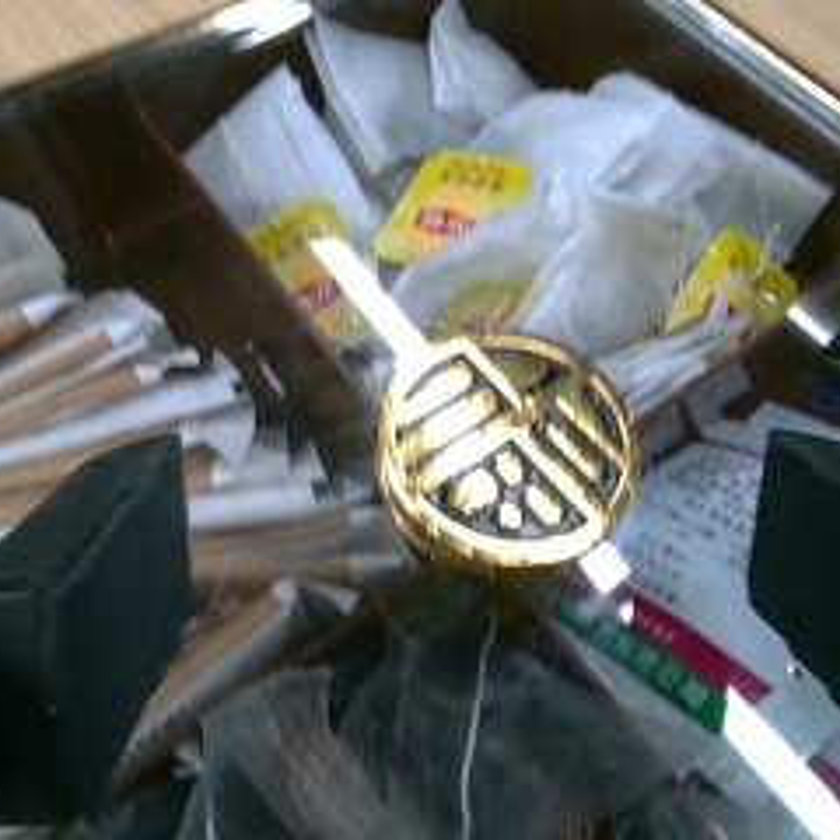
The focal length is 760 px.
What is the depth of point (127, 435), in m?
0.138
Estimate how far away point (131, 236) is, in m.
0.188
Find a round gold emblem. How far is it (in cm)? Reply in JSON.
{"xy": [505, 453], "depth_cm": 9.4}
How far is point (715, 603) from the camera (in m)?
0.131
